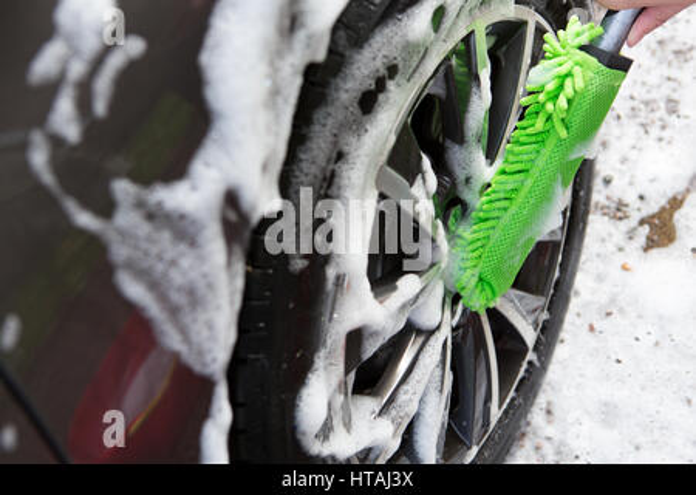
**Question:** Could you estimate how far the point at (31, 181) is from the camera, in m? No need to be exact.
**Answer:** Around 0.66 m.

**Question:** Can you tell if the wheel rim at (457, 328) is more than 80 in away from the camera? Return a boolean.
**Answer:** False

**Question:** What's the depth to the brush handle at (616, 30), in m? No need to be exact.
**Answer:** Around 0.93 m.

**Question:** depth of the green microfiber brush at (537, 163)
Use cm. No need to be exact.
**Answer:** Around 91 cm.

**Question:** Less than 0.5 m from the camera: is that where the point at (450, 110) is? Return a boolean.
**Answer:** False

